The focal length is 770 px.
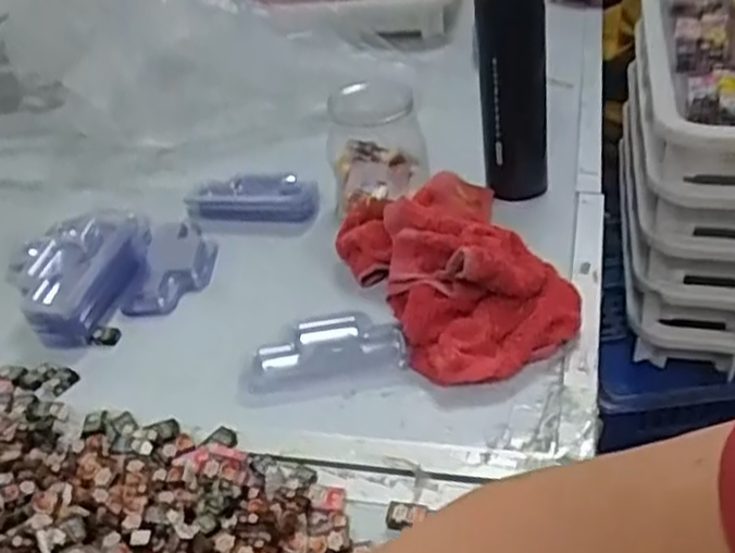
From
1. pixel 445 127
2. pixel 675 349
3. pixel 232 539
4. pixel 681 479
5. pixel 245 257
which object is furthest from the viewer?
pixel 445 127

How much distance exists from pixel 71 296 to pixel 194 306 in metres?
0.105

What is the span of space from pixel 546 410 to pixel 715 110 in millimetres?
390

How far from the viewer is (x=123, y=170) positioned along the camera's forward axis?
0.893m

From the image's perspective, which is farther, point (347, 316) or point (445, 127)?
point (445, 127)

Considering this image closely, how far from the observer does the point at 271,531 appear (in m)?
0.488

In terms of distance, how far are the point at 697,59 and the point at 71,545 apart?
30.66 inches

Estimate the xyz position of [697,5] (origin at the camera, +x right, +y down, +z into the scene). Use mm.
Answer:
(400, -328, 932)

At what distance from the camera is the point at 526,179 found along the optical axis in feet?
2.557

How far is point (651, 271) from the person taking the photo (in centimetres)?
78.5

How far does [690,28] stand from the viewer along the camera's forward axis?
87.5 centimetres

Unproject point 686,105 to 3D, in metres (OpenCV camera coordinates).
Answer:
(0.312, -0.167, 0.750)

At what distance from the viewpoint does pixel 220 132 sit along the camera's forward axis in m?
0.955

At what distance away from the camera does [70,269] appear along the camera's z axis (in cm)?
70.0

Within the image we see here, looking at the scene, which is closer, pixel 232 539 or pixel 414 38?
pixel 232 539

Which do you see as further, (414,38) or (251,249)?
(414,38)

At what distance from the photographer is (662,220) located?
752 mm

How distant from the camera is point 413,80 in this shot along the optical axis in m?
0.978

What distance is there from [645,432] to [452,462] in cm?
41.8

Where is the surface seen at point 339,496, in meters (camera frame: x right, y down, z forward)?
(-0.019, 0.148, 0.517)

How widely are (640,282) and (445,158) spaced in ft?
1.179

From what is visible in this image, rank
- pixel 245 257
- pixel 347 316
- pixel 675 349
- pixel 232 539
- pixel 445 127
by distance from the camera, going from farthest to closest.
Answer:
pixel 445 127, pixel 675 349, pixel 245 257, pixel 347 316, pixel 232 539

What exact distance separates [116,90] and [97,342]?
1.101 feet
